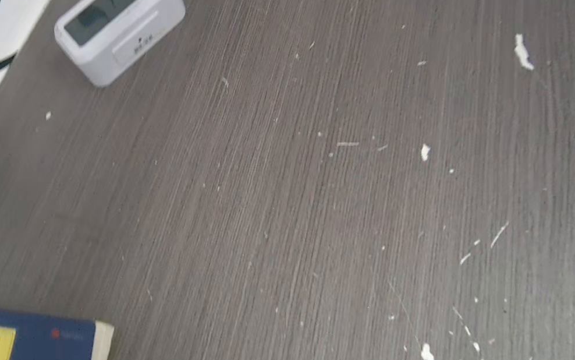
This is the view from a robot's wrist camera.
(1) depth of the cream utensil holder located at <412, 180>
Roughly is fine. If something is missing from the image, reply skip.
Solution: skip
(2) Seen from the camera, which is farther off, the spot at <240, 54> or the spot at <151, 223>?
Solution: The spot at <240, 54>
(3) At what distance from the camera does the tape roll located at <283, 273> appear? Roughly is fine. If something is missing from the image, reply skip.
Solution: skip
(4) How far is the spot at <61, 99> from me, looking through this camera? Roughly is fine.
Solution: Around 415 mm
